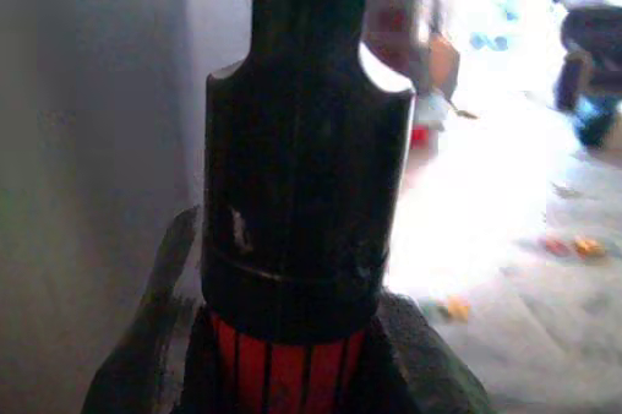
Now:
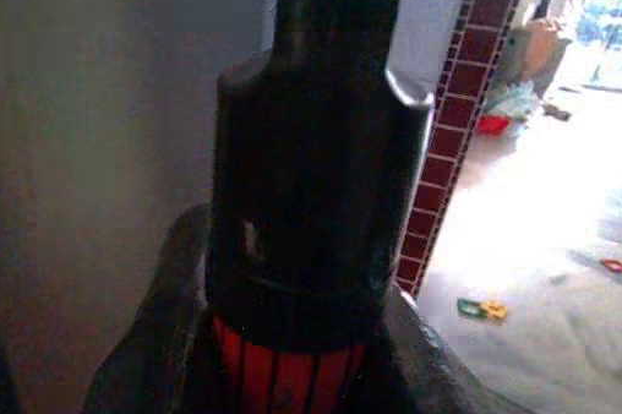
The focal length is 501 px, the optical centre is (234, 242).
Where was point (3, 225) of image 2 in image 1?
out of view
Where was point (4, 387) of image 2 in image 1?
out of view
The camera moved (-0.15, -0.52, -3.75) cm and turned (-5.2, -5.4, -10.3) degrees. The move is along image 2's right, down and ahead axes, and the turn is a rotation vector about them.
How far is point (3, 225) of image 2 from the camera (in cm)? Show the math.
Match in image 1: out of view, so can't triangulate
Estimated depth ≈ 38.5 cm
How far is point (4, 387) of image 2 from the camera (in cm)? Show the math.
Match in image 1: out of view, so can't triangulate
Estimated depth ≈ 44.5 cm
